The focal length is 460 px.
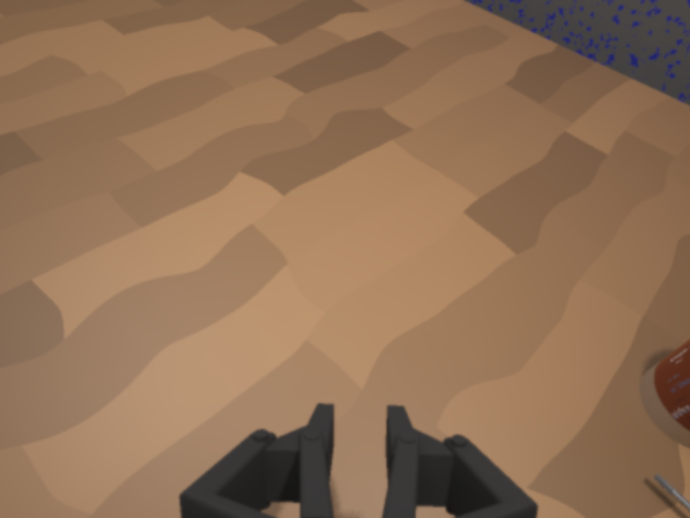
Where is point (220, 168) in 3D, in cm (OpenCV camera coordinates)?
(-10.1, -7.3, 38.0)

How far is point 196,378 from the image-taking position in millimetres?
263

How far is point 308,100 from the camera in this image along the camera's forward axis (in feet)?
1.483

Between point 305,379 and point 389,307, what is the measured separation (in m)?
0.075

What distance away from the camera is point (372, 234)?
1.131ft

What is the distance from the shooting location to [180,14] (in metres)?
0.544

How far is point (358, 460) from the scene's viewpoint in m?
0.239

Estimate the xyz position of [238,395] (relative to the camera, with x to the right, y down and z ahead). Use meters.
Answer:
(-0.060, 0.078, 0.258)

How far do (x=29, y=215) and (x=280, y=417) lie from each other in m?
0.236

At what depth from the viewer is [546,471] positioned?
0.241 metres

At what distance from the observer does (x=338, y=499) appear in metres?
0.226

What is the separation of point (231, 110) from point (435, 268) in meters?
0.246

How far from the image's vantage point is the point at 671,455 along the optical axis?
0.251 m

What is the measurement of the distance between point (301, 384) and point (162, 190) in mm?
195

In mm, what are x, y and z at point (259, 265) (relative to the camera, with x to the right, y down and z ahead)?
(-59, 5, 319)

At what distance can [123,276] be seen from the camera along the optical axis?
30.5 centimetres
